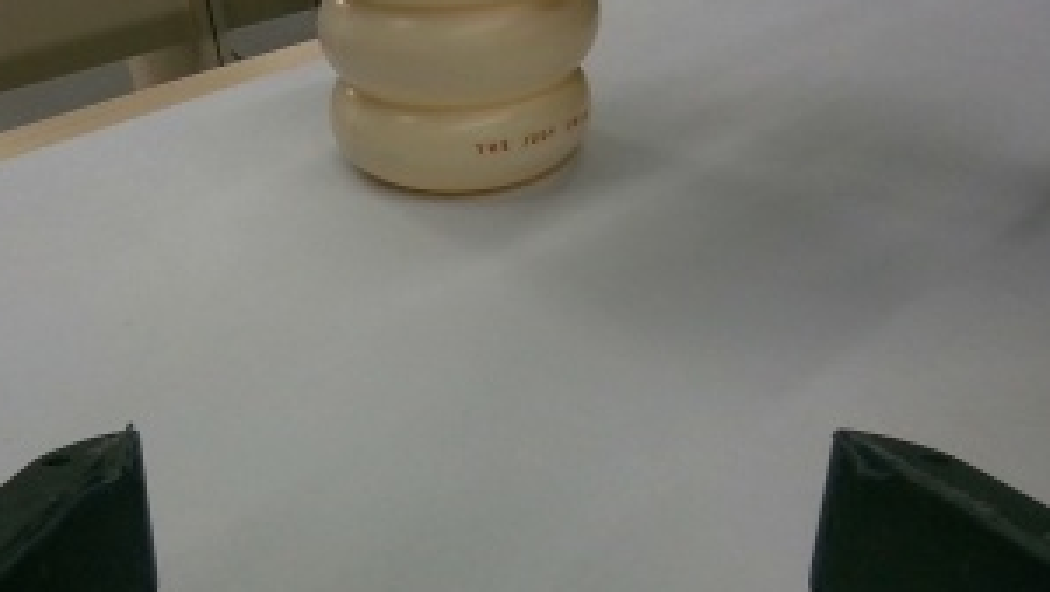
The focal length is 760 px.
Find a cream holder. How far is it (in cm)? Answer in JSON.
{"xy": [463, 85], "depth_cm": 25.5}
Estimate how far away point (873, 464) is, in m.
0.086
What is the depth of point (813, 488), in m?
0.179
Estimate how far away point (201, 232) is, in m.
0.282
